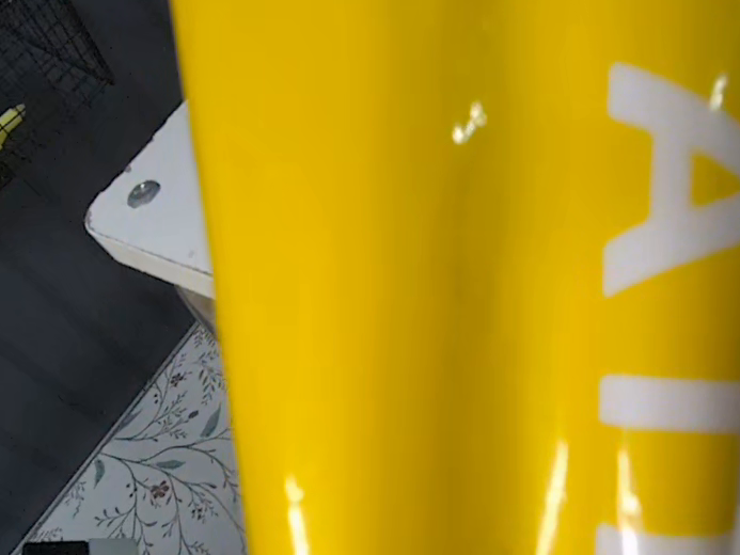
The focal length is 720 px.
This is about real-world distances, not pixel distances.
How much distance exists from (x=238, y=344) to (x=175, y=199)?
21.6 centimetres

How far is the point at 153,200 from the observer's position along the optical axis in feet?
0.887

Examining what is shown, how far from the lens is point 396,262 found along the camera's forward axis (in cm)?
5.4

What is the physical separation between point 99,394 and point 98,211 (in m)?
0.526

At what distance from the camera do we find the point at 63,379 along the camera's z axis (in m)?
0.729

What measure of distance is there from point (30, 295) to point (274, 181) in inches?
27.28

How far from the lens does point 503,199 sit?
54mm

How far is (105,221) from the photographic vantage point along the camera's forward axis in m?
0.273

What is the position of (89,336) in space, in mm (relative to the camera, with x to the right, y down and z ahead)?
(-255, 57, 737)

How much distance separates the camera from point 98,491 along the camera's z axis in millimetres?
676

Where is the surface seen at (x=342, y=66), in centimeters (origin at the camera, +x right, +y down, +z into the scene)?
(-0.1, -1.4, 5.4)

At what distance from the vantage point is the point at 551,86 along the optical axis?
0.053 metres

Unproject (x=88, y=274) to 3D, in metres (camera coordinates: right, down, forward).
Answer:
(-0.250, 0.002, 0.724)

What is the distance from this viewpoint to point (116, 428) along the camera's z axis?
714 millimetres

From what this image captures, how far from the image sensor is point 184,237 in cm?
25.3
